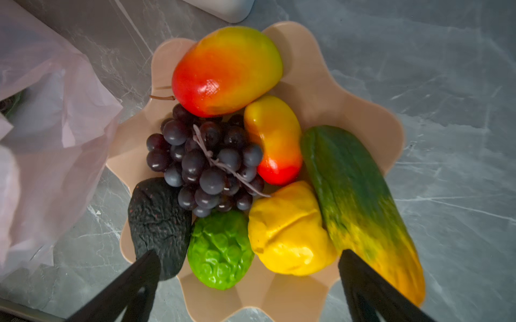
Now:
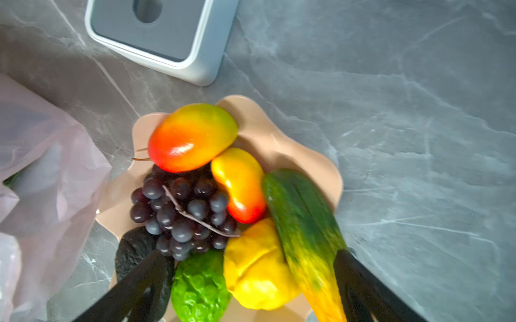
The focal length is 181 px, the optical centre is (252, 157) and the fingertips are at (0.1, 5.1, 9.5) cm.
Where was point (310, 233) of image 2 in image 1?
[365, 198]
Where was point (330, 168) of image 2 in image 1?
[394, 126]
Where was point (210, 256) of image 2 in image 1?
[233, 216]
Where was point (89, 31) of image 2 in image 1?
out of view
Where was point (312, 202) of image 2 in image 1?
[364, 164]
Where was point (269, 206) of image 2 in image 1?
[310, 166]
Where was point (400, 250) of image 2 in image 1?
[430, 229]
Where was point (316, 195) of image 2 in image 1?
[368, 157]
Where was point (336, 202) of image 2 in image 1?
[387, 168]
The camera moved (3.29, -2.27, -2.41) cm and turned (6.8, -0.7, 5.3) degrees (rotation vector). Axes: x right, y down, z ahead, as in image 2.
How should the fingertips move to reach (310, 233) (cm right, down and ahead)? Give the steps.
Match in image 1: (365, 198)
Lens distortion: small
Without the rotation = (365, 198) rotated by (-6.8, 0.7, -5.3) degrees = (376, 210)
Parallax in x = 376 − 310 = 66 px
Pixels from centre = 376 − 252 = 124 px
Depth = (focal length × move right − pixels from centre × move ahead) / parallax = (181 × 3.29 − 124 × (-2.41)) / 66 = (595.49 − (-298.84)) / 66 = 894.33 / 66 = 13.6 cm
Right of the camera ≈ 4.3 cm
Down from the camera ≈ 5.3 cm
Offset = (right, down, depth) − fingertips = (4.3, 5.3, 13.6) − (0.1, 5.1, 9.5) = (4.2, 0.2, 4.1) cm
Between the fingers? no
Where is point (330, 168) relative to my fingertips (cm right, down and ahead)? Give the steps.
Match in image 1: (394, 126)
Lens distortion: small
Without the rotation = (394, 126) rotated by (-6.8, 0.7, -5.3) degrees = (393, 135)
Parallax in x = 393 − 330 = 63 px
Pixels from centre = 393 − 252 = 141 px
Depth = (focal length × move right − pixels from centre × move ahead) / parallax = (181 × 3.29 − 141 × (-2.41)) / 63 = (595.49 − (-339.81)) / 63 = 935.3 / 63 = 14.8 cm
Right of the camera = (x − centre x) × depth / focal length = (330 − 252) × 14.8 / 181 = 6.4 cm
Down from the camera = (y − centre y) × depth / focal length = (168 − 157) × 14.8 / 181 = 0.9 cm
Offset = (right, down, depth) − fingertips = (6.4, 0.9, 14.8) − (0.1, 5.1, 9.5) = (6.3, -4.2, 5.3) cm
Between the fingers? no
